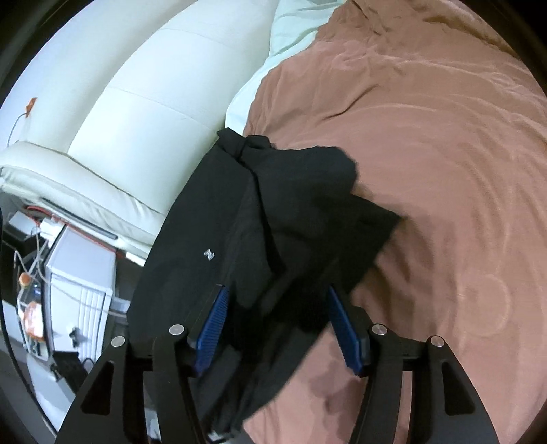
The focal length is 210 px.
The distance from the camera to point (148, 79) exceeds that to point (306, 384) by 213 mm.
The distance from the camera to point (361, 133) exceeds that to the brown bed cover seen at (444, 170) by 71 mm.
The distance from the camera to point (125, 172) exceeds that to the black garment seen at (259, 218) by 227 mm.
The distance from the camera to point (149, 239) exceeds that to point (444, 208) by 352 mm.
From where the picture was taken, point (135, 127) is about 388 mm away.
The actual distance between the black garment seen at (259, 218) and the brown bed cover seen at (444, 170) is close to 171 mm.
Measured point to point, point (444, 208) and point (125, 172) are 598 mm apart.
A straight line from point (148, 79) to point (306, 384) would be 658 mm long.
